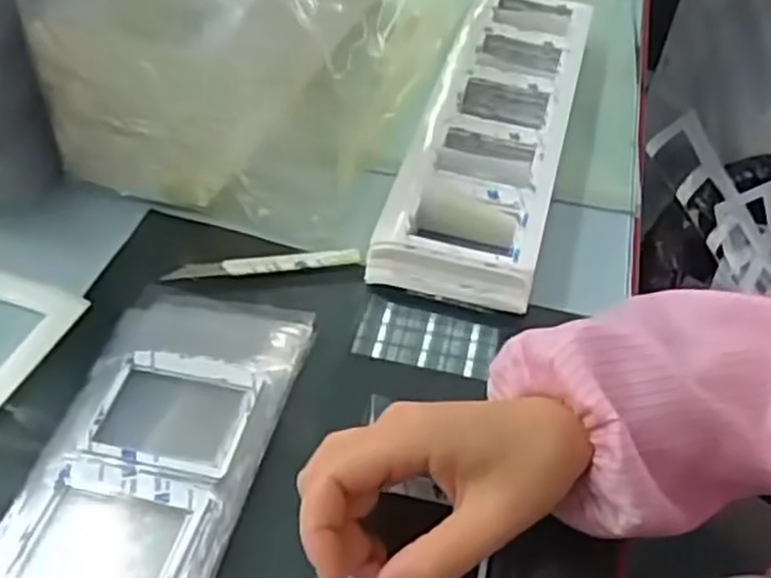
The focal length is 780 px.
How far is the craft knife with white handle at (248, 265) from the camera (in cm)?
44.0
